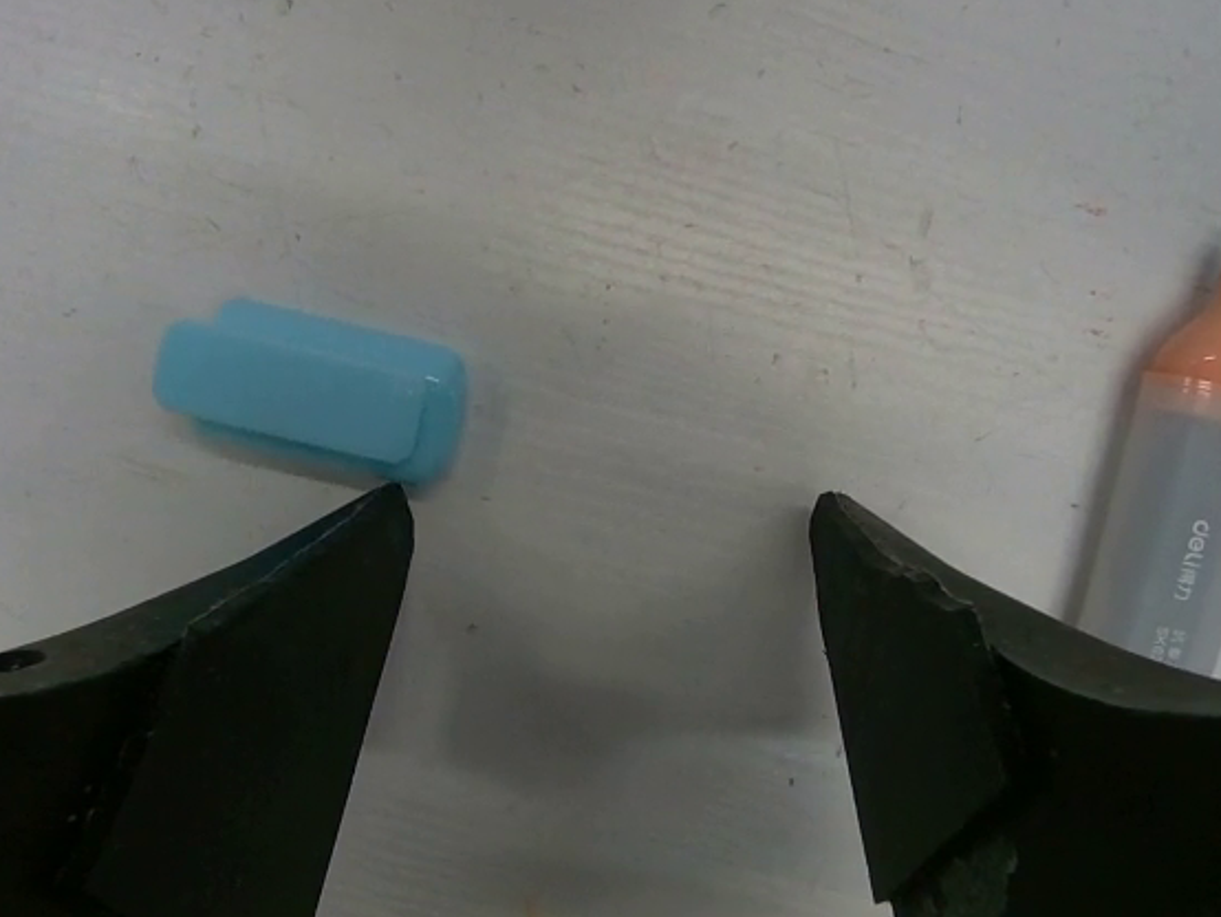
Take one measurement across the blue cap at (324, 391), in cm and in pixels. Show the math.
Real span ~ 4.7 cm
Edges: (158, 352), (461, 423)
Apparent span = sqrt((461 - 158)**2 + (423 - 352)**2) = 311 px
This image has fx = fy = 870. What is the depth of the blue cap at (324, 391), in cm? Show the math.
Depth = focal length * real span / apparent span = 870 * 4.7 / 311 = 13.1 cm
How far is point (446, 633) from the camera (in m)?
0.153
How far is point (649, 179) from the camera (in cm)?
14.7
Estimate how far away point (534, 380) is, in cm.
15.0
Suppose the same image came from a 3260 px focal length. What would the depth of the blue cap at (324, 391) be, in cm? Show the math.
Depth = focal length * real span / apparent span = 3260 * 4.7 / 311 = 49.3 cm
